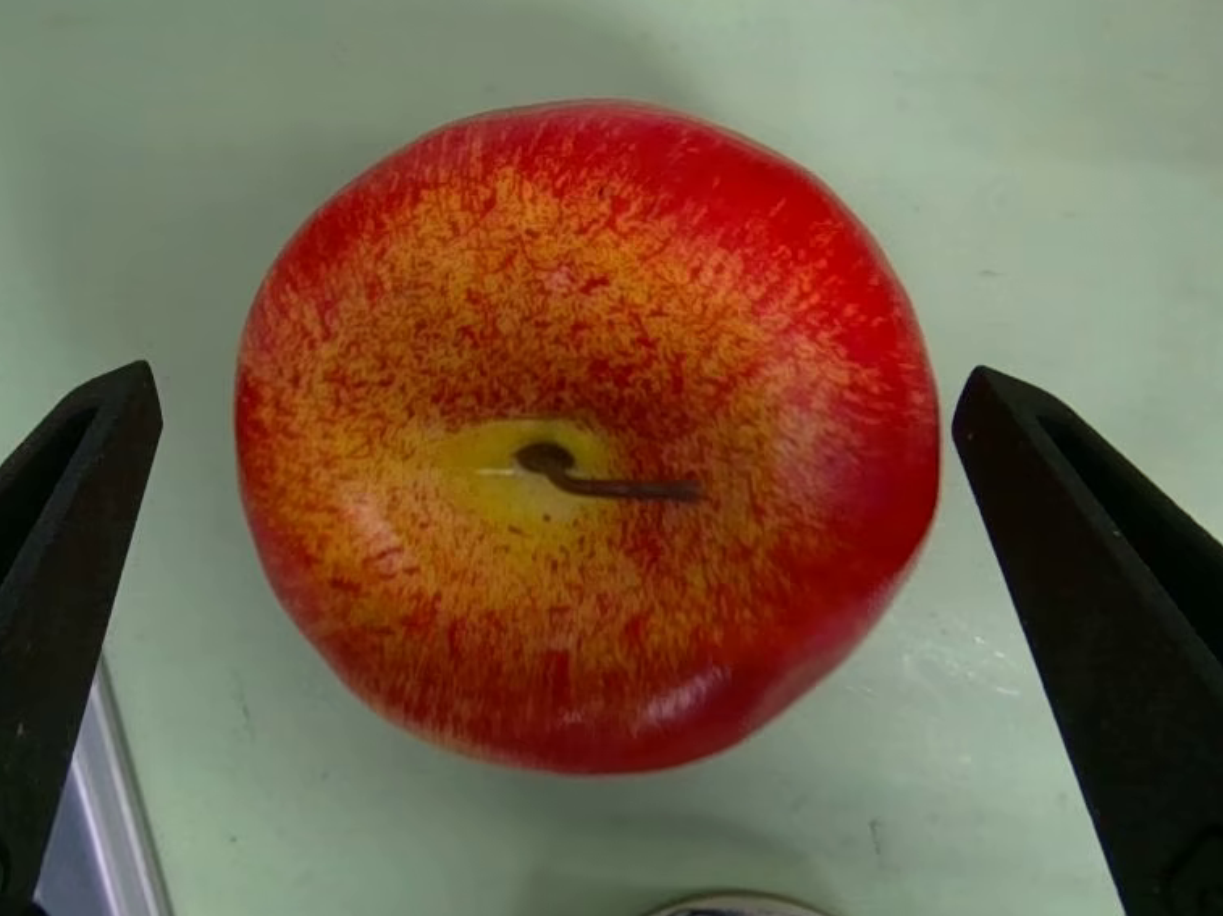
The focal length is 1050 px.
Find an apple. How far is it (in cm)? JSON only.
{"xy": [587, 427], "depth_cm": 10.1}
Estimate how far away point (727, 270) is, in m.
0.096
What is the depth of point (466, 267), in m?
0.099
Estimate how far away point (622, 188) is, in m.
0.097
